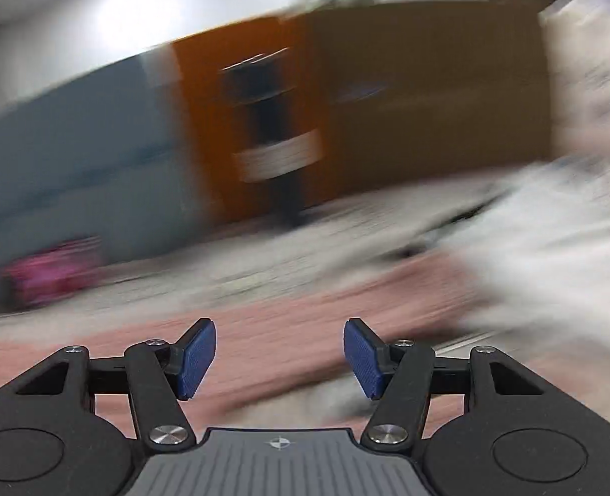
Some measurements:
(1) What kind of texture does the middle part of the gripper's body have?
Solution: It has a row of raised parallel ridges.
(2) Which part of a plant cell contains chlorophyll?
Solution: Chlorophyll is found in the chloroplasts.
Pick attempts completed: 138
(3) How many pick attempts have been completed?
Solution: 138 pick attempts have been completed.
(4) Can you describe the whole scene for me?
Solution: A dark two-fingered gripper with blue tips is at the bottom of a motion-blurred view. Beyond it are a pinkish strip and some whitish material on a pale surface. Upright grey, orange and brown panels or boxes stand at the back, with a dark cylinder in front of them and a bright pink item to the left.
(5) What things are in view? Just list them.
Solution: Gripper, dark cylinder with a pale band, pink item, pinkish strip, whitish material, grey, orange and brown panels or boxes
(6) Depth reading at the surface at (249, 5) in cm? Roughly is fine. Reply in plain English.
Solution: 321 cm.
